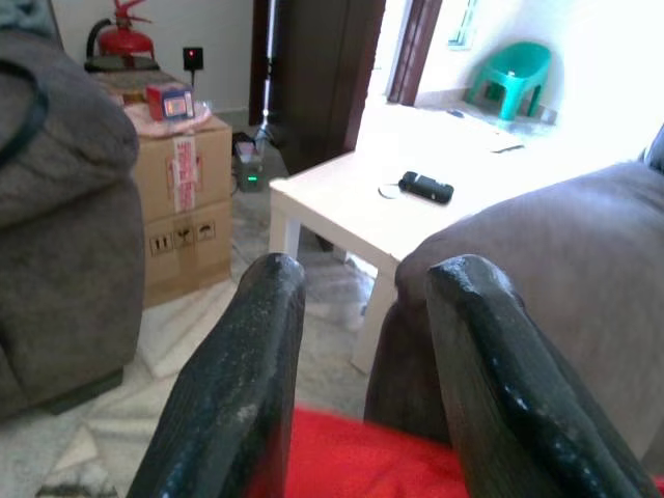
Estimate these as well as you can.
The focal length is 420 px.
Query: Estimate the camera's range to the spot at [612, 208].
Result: 534 millimeters.
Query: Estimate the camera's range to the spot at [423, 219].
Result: 844 millimeters.
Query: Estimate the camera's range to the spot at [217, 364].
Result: 61 millimeters.
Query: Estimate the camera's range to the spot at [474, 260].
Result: 95 millimeters.
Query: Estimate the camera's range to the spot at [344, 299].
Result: 1111 millimeters.
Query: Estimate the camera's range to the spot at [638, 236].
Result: 494 millimeters.
